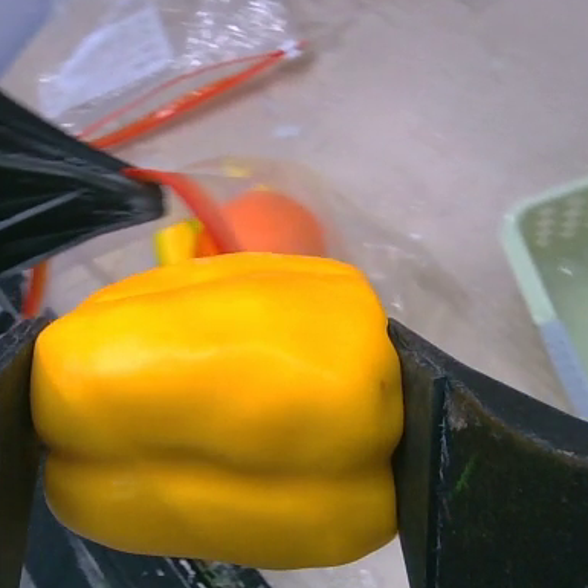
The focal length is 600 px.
How wide do my fingers need to spread to hold the yellow bell pepper? Round it.
7 cm
please estimate depth for the yellow bell pepper
Round it.
10 cm
